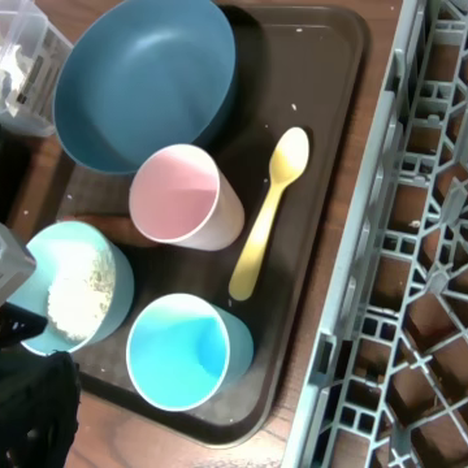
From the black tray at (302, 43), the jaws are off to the left as seen in the photo.
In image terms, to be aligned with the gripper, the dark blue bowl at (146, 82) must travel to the right.
